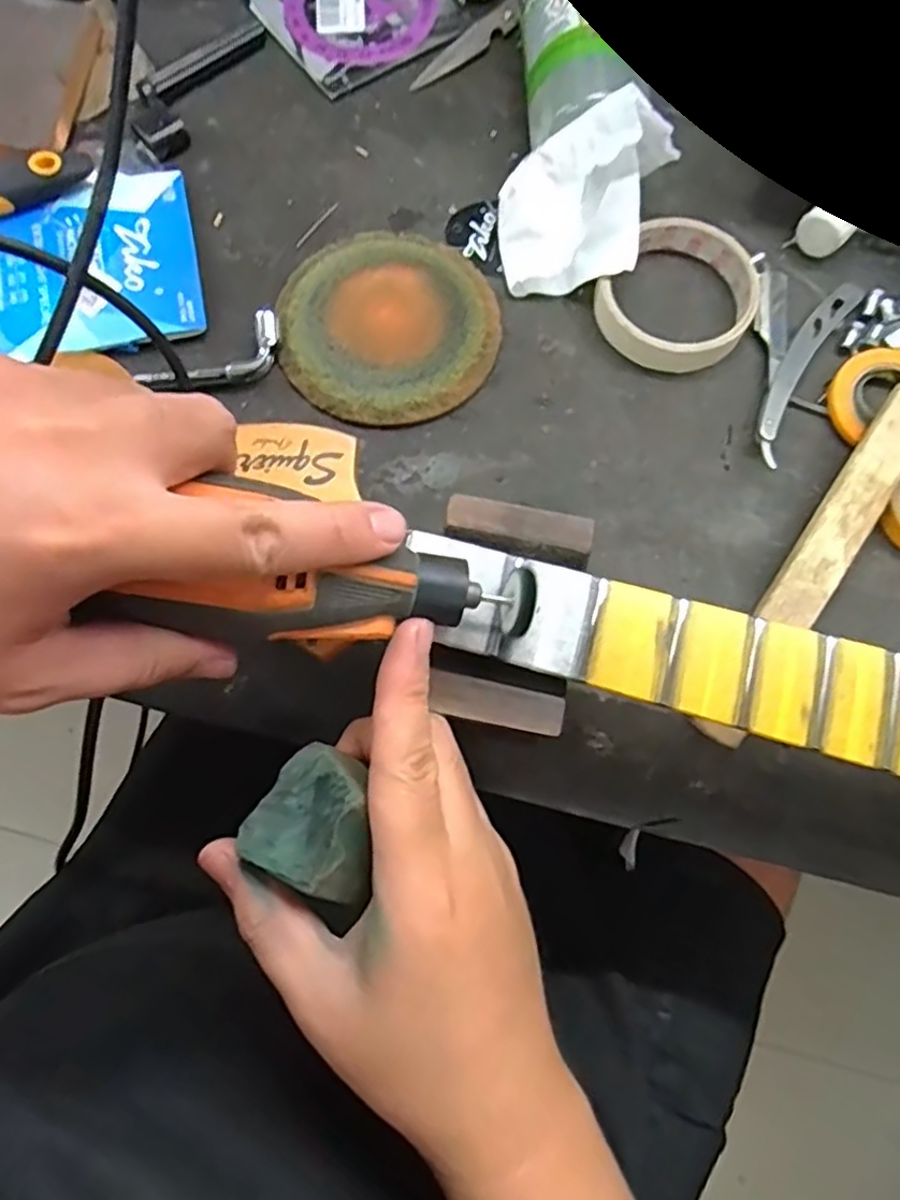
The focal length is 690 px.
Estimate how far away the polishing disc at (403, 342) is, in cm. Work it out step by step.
Endpoints: (278, 330), (503, 330)
Actual size ≈ 12.2 cm
Apparent size = 503 − 278 = 225 px
Depth = focal length × actual size ÷ apparent size = 690 × 12.2 ÷ 225 = 37.4 cm
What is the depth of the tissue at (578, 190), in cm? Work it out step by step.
Endpoints: (613, 91), (613, 276)
Actual size ≈ 9.7 cm
Apparent size = 276 − 91 = 185 px
Depth = focal length × actual size ÷ apparent size = 690 × 9.7 ÷ 185 = 36.2 cm
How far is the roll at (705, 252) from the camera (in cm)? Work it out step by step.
Endpoints: (593, 294), (760, 294)
Actual size ≈ 9.1 cm
Apparent size = 760 − 593 = 167 px
Depth = focal length × actual size ÷ apparent size = 690 × 9.1 ÷ 167 = 37.6 cm
